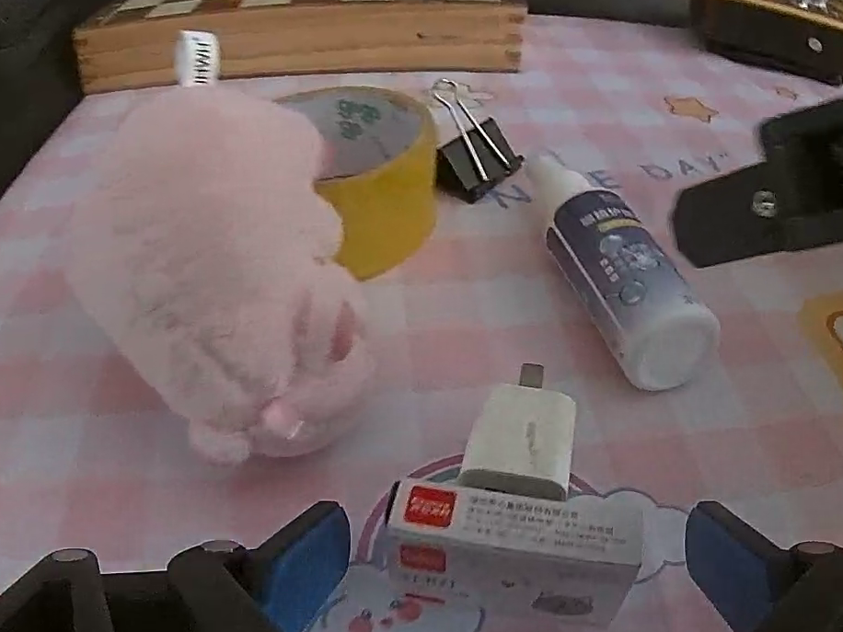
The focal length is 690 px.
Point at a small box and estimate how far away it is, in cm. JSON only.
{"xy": [504, 553], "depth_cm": 14.0}
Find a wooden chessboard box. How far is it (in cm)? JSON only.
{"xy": [433, 14], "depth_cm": 37.2}
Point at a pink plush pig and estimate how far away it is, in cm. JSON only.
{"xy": [203, 242], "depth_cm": 14.8}
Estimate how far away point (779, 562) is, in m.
0.100
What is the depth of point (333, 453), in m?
0.188
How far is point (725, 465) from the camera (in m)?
0.197
